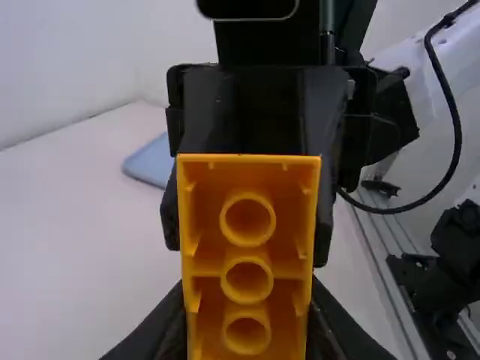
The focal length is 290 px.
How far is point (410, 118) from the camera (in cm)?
23.7
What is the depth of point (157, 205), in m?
0.50
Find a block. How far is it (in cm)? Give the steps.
Position in the image: (249, 259)
Endpoints: (181, 256), (312, 256)
Span in the image = 312 − 181 = 131 px
Real span ≈ 3.4 cm
Distance from the camera = focal length × real span ÷ span in the image = 290 × 3.4 ÷ 131 = 7.5 cm
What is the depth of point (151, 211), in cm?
47.6
